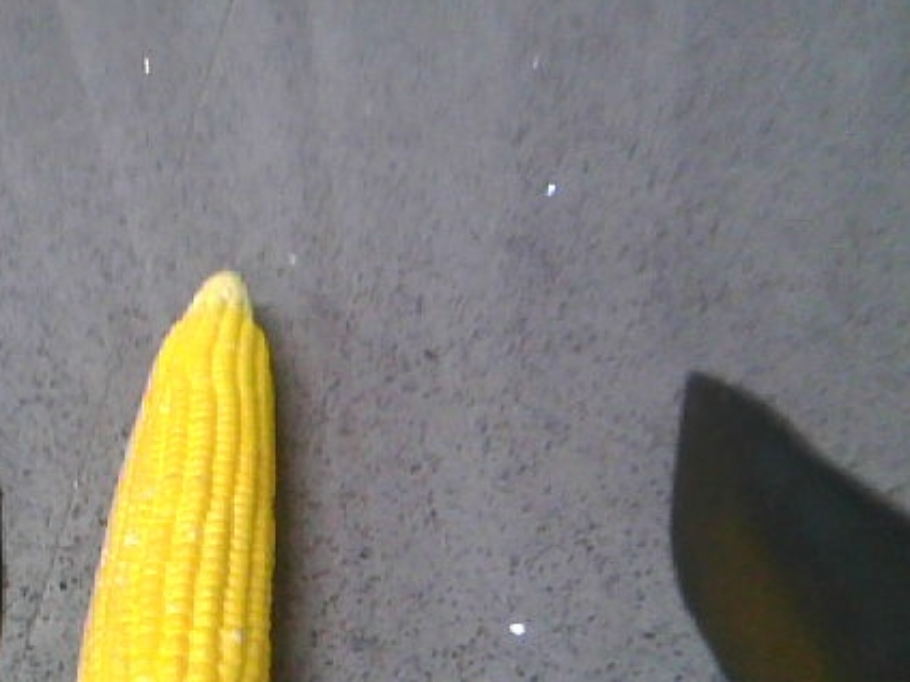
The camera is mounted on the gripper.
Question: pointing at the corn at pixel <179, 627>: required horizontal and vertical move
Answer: left: 4.1 cm and down: 12.9 cm

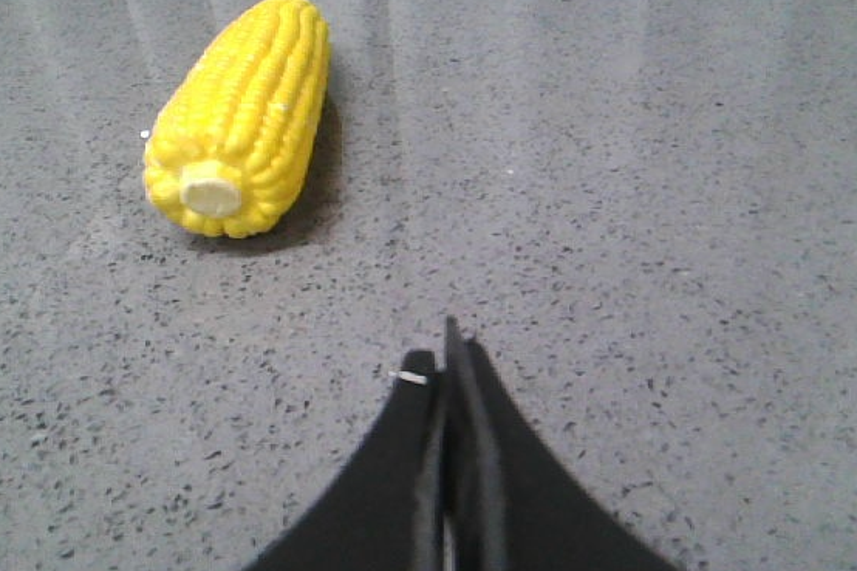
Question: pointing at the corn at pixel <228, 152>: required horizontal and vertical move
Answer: left: 6.6 cm and up: 0.3 cm

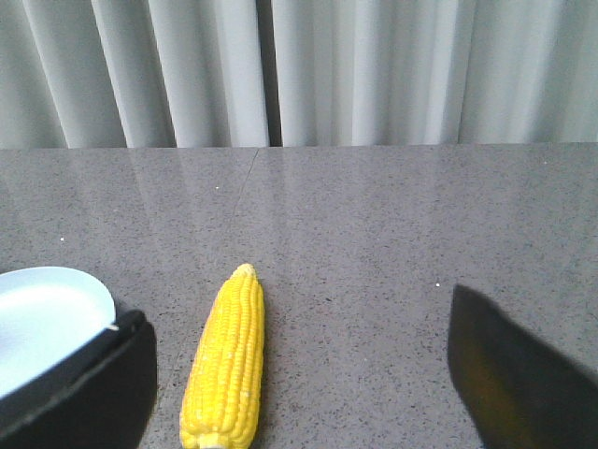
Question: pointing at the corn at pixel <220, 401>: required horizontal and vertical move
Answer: left: 5.2 cm and down: 14.5 cm

